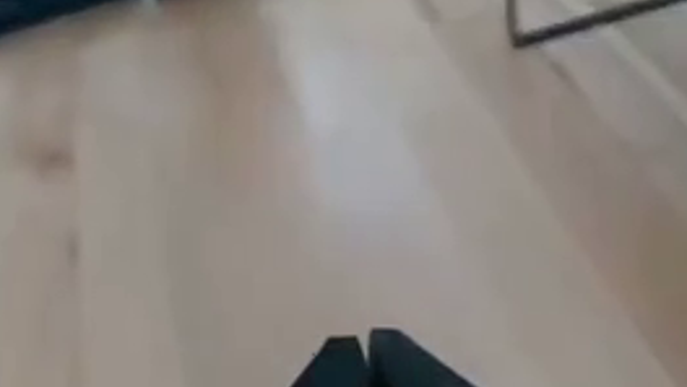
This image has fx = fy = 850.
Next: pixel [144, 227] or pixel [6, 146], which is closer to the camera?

pixel [144, 227]

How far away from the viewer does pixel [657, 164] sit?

422 mm

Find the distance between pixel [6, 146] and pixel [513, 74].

320 mm

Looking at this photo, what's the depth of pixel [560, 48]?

514 mm

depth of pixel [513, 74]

503 mm

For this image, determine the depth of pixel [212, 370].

366 mm

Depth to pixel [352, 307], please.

382 mm

